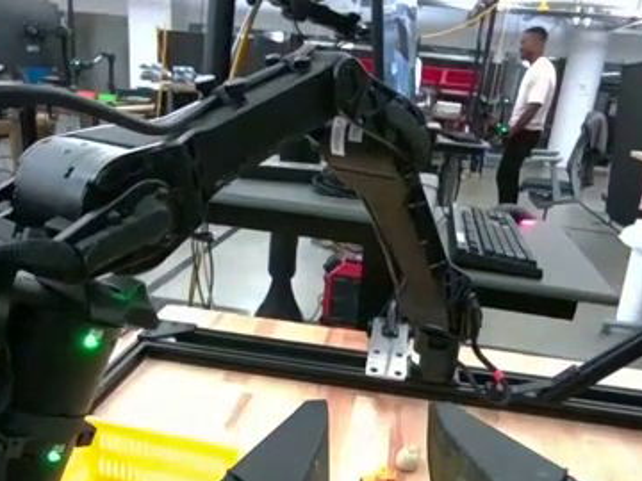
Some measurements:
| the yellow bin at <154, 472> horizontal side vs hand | Left |
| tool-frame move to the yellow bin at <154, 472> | Left by 0.162 m, down by 0.234 m, forward by 0.329 m |
